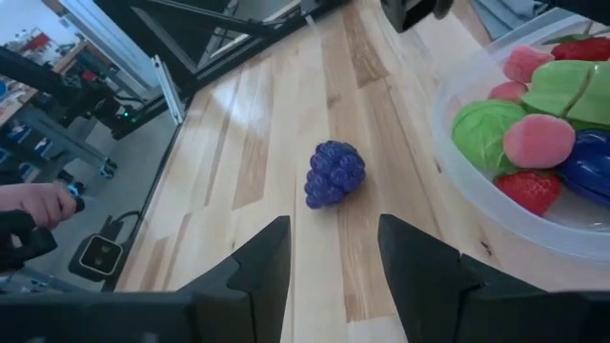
Distance (the spot at (493, 46), the strawberry at (527, 186)) = 5 in
depth to the green leafy vegetable at (484, 129) = 8 in
extra depth of the spot at (245, 78) over the spot at (408, 212) = 14 in
the strawberry at (527, 186) compared to the spot at (17, 119), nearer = the strawberry at (527, 186)
the spot at (573, 122) observed depth = 7 in
the spot at (340, 121) range from camera = 14 in
the spot at (547, 172)-to-spot at (493, 46) depth gap = 2 in
